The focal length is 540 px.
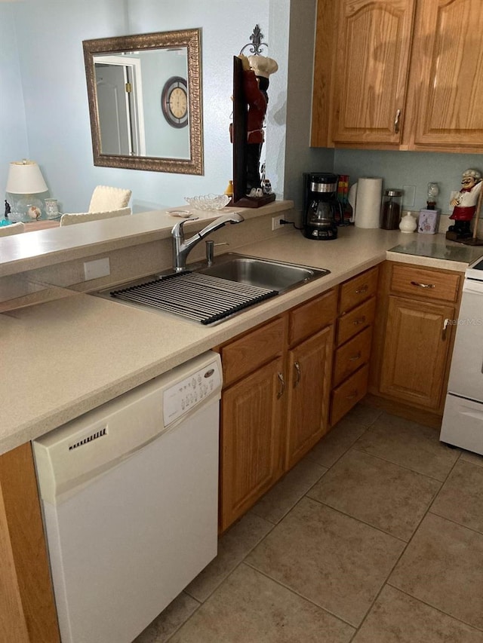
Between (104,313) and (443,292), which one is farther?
(443,292)

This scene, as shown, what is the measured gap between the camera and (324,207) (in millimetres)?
2799

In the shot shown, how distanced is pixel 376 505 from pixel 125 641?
1.16 metres

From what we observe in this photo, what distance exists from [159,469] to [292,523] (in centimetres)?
90

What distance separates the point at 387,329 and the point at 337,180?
2.99ft

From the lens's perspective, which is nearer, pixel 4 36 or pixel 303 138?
pixel 303 138

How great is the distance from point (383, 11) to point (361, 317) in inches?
58.7

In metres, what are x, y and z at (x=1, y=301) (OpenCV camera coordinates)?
(-0.77, -0.07, 1.72)

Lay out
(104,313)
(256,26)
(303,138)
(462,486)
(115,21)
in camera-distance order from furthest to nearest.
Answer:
(115,21) > (256,26) > (303,138) > (462,486) > (104,313)

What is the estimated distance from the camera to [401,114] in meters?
2.68

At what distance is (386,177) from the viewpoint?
10.3 feet

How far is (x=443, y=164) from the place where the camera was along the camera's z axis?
9.62 feet

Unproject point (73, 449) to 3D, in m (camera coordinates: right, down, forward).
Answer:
(-0.36, 0.28, 1.16)

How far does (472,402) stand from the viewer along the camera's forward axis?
247 cm

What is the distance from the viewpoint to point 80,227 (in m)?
2.19

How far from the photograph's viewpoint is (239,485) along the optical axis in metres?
1.91

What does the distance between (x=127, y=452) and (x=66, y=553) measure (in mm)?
254

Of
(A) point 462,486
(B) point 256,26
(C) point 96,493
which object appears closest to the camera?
(C) point 96,493

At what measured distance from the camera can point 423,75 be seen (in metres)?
2.58

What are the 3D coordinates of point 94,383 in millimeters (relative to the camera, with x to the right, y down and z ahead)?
(-344, 145, 1256)

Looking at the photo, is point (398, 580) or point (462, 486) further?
point (462, 486)

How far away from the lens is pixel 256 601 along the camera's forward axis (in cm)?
176

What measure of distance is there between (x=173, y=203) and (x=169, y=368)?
128 inches
